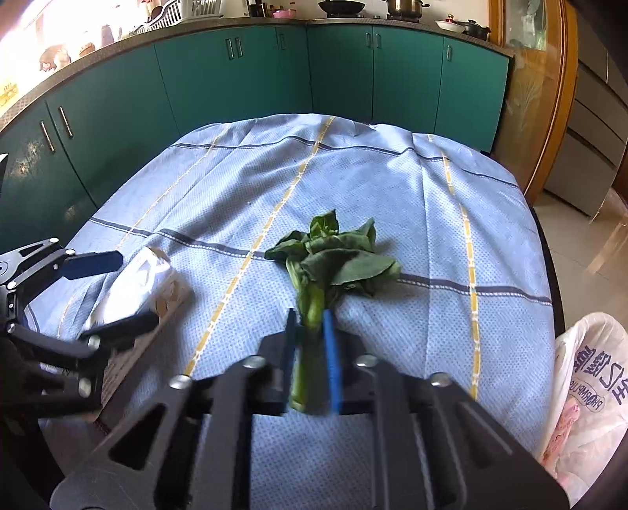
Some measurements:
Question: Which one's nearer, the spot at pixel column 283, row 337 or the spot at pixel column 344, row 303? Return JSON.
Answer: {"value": "spot at pixel column 283, row 337"}

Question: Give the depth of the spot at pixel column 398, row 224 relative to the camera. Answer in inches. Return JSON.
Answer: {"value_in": 6.9}

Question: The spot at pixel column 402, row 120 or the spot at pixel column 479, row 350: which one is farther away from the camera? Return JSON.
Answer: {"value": "spot at pixel column 402, row 120"}

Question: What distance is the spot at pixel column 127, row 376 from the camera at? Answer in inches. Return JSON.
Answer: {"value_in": 4.3}

